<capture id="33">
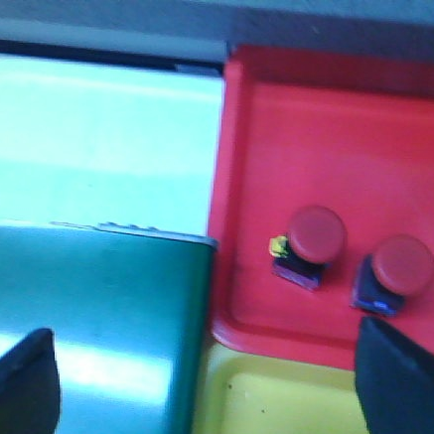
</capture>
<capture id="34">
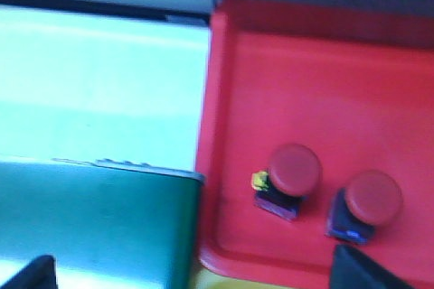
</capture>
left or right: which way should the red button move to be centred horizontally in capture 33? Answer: left
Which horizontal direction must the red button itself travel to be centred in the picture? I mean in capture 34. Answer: left
